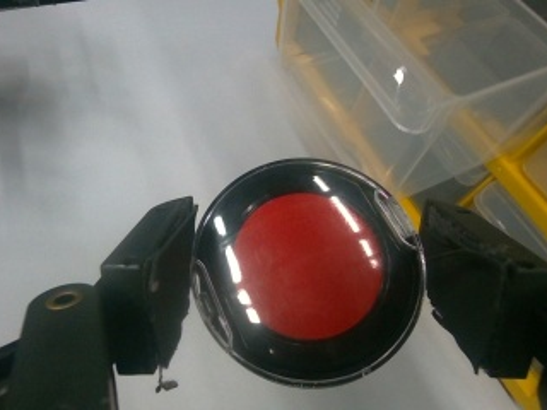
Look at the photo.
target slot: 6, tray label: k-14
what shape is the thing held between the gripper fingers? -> it's round, like a flat disc.
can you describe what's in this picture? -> a gripper with two dark fingers holds a shiny round black and red object over a pale surface, with clear plastic bins and yellow parts off to the right.
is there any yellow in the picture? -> yes, there is
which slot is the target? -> slot 6
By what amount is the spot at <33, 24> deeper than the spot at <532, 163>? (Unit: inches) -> 7.7
